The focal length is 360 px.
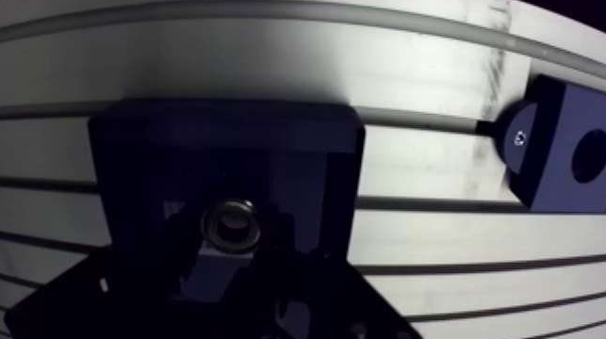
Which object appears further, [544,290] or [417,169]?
[544,290]

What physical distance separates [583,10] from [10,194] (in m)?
0.392

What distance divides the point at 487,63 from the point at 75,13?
221mm

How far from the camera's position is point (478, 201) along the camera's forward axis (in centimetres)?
20.9

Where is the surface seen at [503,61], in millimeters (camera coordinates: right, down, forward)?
(107, -58, 165)

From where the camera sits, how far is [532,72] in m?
0.167

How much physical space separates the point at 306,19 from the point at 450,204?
13.6cm

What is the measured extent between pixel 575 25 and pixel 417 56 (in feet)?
0.348

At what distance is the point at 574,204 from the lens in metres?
0.175

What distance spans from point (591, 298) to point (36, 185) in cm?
48.8

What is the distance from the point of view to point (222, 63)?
16.6 centimetres

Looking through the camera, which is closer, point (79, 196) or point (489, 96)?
point (489, 96)

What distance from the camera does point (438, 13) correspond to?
0.155 m

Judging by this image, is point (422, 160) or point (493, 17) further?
point (422, 160)

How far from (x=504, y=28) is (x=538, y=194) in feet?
0.303

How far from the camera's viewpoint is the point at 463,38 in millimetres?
166

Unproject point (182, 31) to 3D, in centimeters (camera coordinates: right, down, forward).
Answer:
(-5.8, -6.7, 15.8)

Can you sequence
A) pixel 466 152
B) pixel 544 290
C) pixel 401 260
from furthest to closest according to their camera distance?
pixel 544 290 → pixel 401 260 → pixel 466 152

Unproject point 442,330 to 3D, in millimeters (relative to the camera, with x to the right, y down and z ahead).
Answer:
(113, 129, 254)

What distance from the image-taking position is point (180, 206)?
0.190m

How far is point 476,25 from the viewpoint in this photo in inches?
6.29

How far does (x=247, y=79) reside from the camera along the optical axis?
0.556ft

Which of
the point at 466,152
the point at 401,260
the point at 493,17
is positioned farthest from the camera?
the point at 401,260
